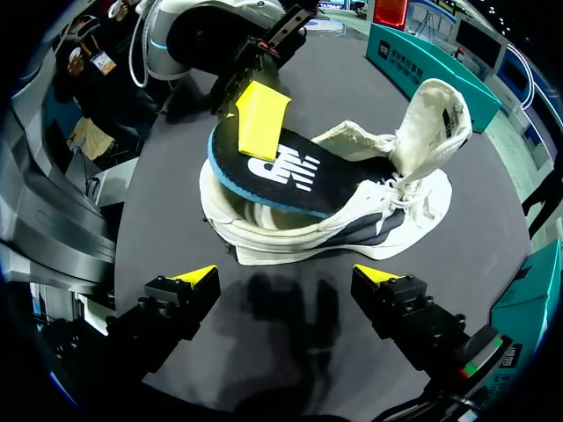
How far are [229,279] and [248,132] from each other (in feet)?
0.539

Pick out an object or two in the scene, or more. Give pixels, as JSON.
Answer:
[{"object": "white lace-up sneaker", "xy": [352, 233]}]

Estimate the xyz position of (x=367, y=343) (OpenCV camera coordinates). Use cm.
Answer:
(9.1, 15.7, 14.8)

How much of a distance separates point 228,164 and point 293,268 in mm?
145

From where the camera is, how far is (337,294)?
0.583ft

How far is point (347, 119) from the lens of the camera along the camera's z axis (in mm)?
292

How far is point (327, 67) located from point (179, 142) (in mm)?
411

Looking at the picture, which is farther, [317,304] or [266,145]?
[317,304]

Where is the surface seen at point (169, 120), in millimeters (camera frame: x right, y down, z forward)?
(-259, -184, 328)

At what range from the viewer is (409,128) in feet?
0.387

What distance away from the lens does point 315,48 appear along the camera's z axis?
18.78 inches

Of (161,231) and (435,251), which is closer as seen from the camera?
(435,251)

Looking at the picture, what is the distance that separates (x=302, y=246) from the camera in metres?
0.138

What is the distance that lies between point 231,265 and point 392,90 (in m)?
0.502

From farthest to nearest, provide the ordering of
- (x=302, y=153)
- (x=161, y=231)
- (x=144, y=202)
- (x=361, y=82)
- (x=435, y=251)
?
(x=361, y=82) > (x=144, y=202) > (x=161, y=231) > (x=435, y=251) > (x=302, y=153)

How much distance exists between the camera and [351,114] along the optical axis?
298 millimetres

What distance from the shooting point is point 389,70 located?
1.192 ft

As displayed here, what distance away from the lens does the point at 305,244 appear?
0.136 metres
